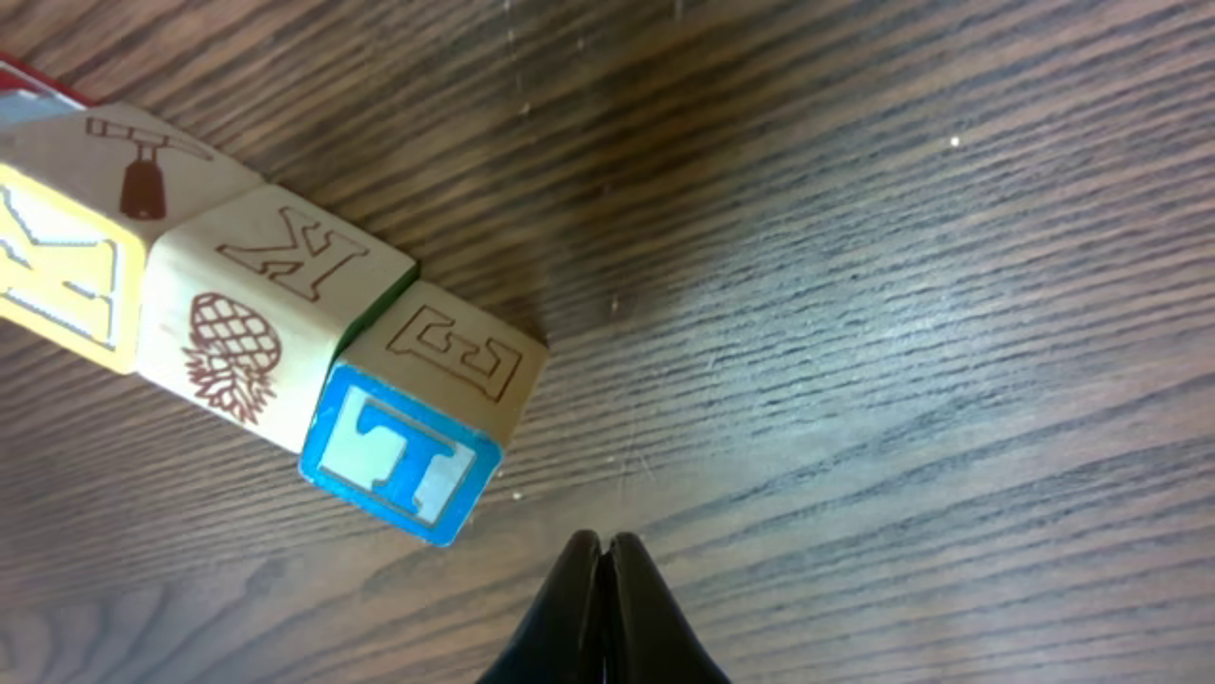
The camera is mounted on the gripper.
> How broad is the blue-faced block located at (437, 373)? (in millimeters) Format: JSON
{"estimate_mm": 29}
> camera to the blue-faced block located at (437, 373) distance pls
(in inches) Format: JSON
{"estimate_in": 4.0}
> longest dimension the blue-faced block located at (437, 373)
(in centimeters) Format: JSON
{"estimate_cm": 4.1}
